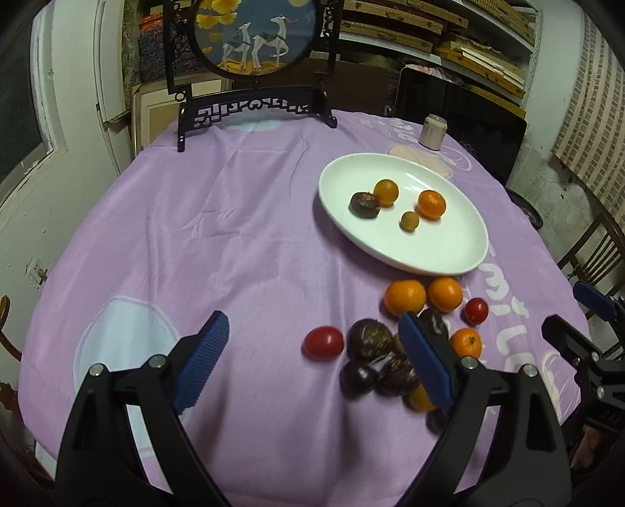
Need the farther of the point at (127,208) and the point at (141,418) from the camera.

The point at (127,208).

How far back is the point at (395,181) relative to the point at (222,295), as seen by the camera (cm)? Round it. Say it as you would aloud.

Seventeen centimetres.

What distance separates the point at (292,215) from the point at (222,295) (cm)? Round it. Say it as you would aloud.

Fourteen centimetres.

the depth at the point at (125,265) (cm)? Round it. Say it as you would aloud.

Twenty-two centimetres.

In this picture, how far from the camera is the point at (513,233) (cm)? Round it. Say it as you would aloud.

Thirty-four centimetres.

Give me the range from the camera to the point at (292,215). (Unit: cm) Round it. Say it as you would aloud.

Thirty centimetres.

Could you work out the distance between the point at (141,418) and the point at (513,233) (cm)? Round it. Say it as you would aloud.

Fifty-eight centimetres.

